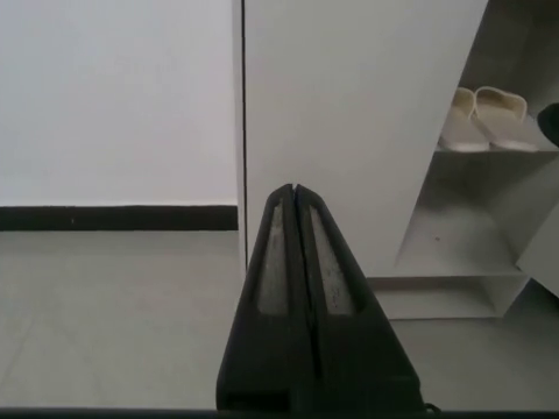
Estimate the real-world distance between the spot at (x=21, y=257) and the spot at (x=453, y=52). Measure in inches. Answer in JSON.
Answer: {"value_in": 29.5}
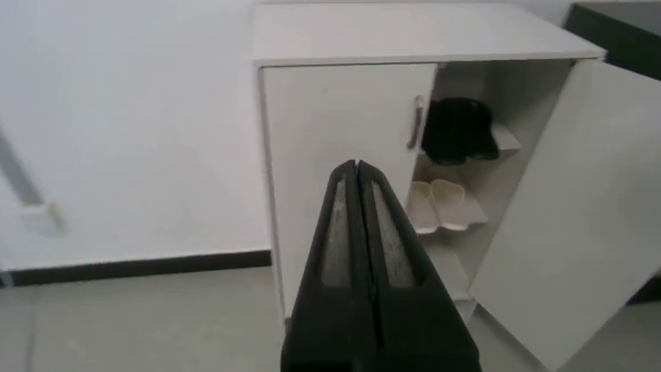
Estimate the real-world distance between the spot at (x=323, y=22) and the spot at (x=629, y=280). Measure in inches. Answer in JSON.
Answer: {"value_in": 21.3}
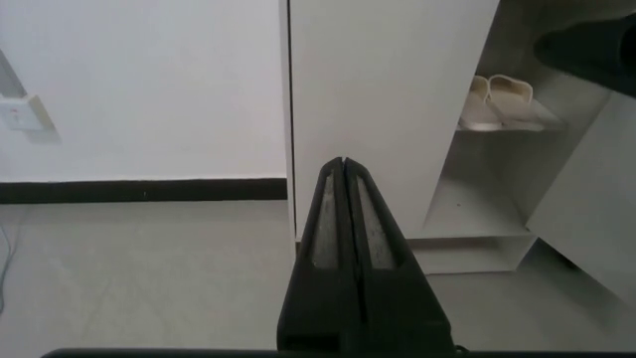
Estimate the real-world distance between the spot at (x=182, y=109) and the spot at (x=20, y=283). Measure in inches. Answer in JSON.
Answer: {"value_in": 17.1}
